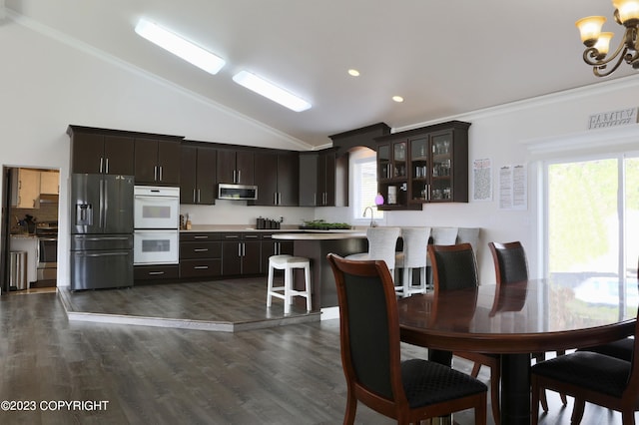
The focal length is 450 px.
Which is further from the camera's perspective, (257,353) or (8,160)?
(8,160)

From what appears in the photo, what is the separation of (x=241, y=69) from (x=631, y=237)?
17.3 feet

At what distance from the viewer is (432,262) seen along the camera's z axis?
2.65m

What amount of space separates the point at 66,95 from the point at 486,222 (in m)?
6.49

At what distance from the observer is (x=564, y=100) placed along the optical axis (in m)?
5.00

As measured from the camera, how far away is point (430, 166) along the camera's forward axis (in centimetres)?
627

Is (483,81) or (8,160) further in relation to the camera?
(8,160)

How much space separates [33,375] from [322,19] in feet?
13.6

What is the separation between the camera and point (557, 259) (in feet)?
17.0

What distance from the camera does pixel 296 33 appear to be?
521cm

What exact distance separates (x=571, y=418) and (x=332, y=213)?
6669 millimetres

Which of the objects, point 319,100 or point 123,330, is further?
point 319,100

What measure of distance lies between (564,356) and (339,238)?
298cm

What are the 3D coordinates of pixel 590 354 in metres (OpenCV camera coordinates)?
(1.34, 0.70, 2.23)

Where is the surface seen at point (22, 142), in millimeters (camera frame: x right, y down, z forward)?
(-4432, -1050, 6758)

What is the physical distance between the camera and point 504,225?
560 centimetres

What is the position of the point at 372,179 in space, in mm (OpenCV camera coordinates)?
(944, -591, 8000)

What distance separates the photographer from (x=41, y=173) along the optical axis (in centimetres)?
875

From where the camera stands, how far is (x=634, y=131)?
445 centimetres

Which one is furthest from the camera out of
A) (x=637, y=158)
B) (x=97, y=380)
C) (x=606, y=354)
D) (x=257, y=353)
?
(x=637, y=158)

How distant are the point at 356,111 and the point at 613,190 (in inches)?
142

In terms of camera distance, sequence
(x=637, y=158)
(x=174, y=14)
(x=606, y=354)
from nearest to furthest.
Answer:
(x=606, y=354) < (x=637, y=158) < (x=174, y=14)

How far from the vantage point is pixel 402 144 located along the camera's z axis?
6730mm
